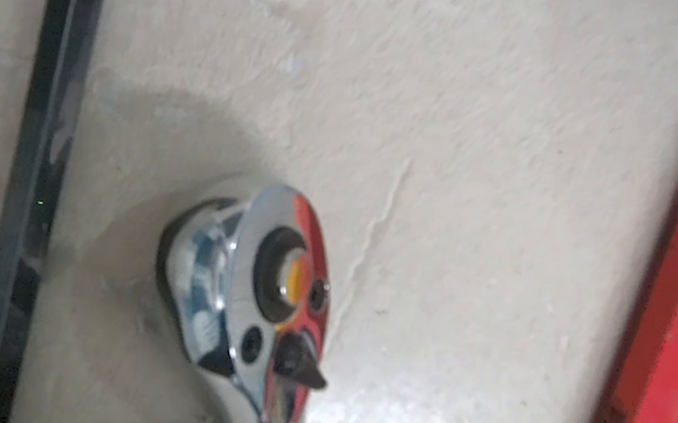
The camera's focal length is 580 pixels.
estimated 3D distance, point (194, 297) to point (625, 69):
9.0 cm
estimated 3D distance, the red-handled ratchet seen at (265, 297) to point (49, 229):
3.7 cm
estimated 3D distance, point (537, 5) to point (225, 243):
7.1 cm
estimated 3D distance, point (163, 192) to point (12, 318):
3.1 cm
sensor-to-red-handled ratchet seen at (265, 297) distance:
8.2 cm
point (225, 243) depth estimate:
7.9 cm
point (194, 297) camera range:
7.9 cm
